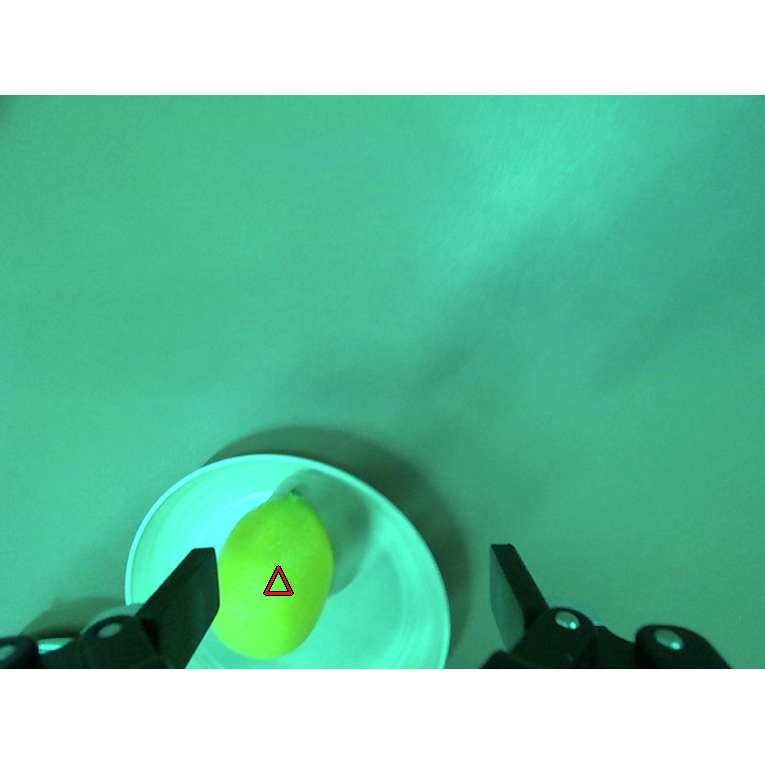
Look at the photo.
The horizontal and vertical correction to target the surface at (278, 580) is 4 centimeters left and 4 centimeters down.
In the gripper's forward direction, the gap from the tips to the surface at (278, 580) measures 6 centimeters.
